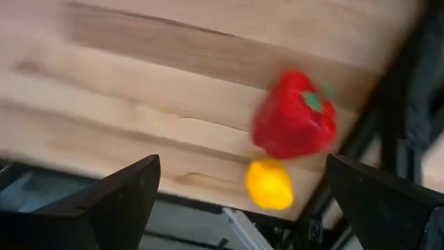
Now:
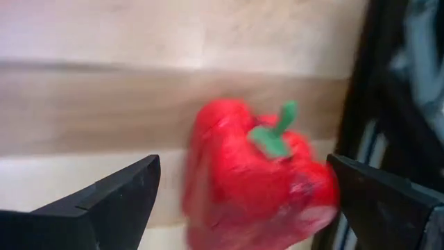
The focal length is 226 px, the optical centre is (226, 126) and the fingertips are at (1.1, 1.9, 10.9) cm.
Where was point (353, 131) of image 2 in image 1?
[367, 109]
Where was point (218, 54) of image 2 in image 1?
[290, 40]
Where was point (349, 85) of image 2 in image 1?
[378, 78]
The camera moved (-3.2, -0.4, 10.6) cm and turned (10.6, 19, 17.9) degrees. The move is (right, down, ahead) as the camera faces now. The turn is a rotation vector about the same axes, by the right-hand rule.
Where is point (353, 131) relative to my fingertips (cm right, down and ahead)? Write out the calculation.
Match in image 1: (367, 109)
Lens distortion: small
Corrected for the turn = (367, 109) rotated by (-10.6, -19, -17.9) degrees = (274, 124)
Disparity in x = 274 − 353 = -79 px
Pixels from centre = 274 − 226 = 48 px
Depth = (focal length × move right − pixels from centre × move ahead) ÷ disparity = (226 × (-3.2) − 48 × 10.6) ÷ (-79) = (-723.2 − 508.8) ÷ (-79) = -1232 ÷ (-79) = 15.6 cm
Right of the camera = (x − centre x) × depth ÷ focal length = (353 − 226) × 15.6 ÷ 226 = 8.8 cm
Down from the camera = (y − centre y) × depth ÷ focal length = (131 − 126) × 15.6 ÷ 226 = 0.3 cm
Offset = (right, down, depth) − fingertips = (8.8, 0.3, 15.6) − (1.1, 1.9, 10.9) = (7.7, -1.6, 4.7) cm
Would closing now pinch that exact spot? no
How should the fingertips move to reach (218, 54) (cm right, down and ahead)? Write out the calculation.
Match in image 1: (290, 40)
Lens distortion: small
Corrected for the turn = (290, 40) rotated by (-10.6, -19, -17.9) degrees = (192, 83)
Disparity in y = 83 − 54 = 29 px
Pixels from centre = 83 − 126 = -43 px
Depth = (focal length × move down − pixels from centre × move ahead) ÷ disparity = (226 × (-0.4) − (-43) × 10.6) ÷ 29 = (-90.4 − (-455.8)) ÷ 29 = 365.4 ÷ 29 = 12.6 cm
Right of the camera = (x − centre x) × depth ÷ focal length = (218 − 226) × 12.6 ÷ 226 = -0.4 cm
Down from the camera = (y − centre y) × depth ÷ focal length = (54 − 126) × 12.6 ÷ 226 = -4.0 cm
Offset = (right, down, depth) − fingertips = (-0.4, -4.0, 12.6) − (1.1, 1.9, 10.9) = (-1.5, -5.9, 1.7) cm
Would closing now pinch that exact spot? no
